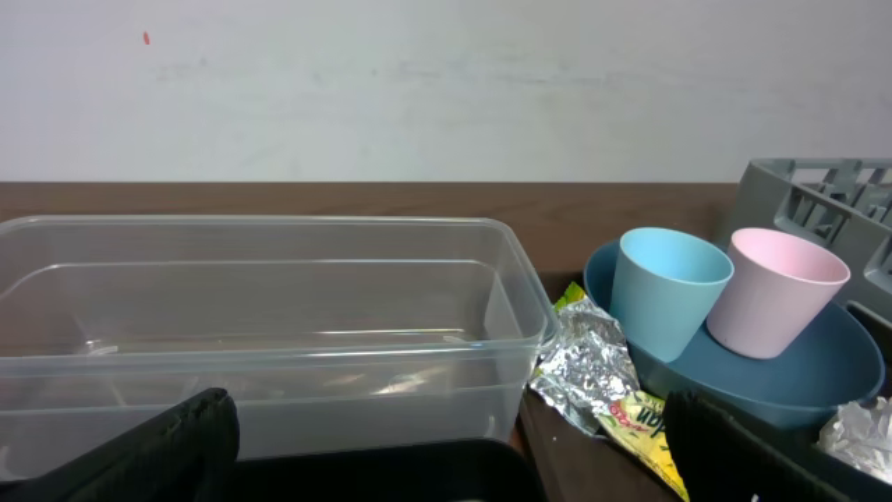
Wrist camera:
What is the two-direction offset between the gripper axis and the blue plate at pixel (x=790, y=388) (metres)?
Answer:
right 0.249 metres and down 0.160 metres
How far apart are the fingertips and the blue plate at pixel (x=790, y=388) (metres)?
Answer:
~0.346 metres
